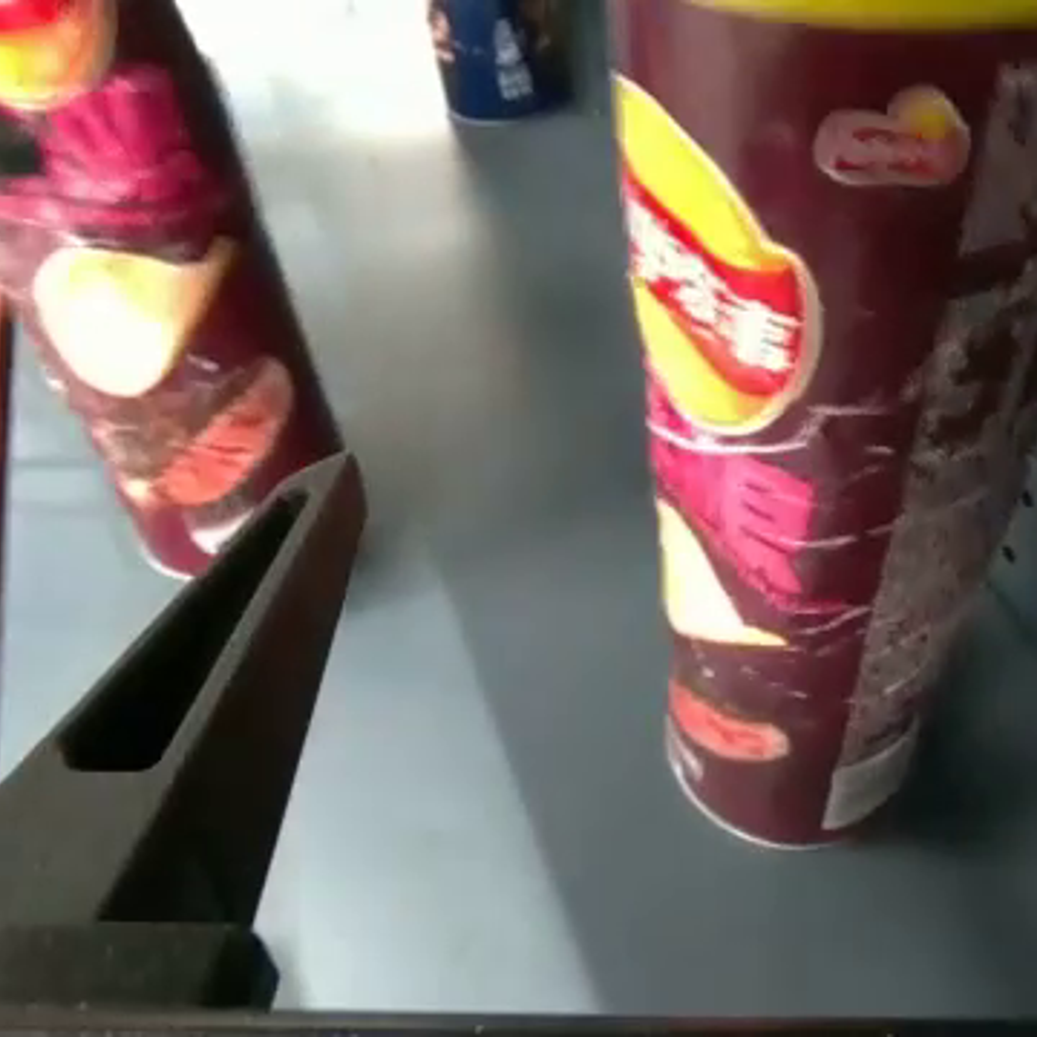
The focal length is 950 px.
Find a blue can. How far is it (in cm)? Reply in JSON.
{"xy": [525, 67], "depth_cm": 49.3}
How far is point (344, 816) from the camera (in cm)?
26.8
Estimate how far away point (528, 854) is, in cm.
26.0
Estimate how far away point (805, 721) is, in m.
0.194
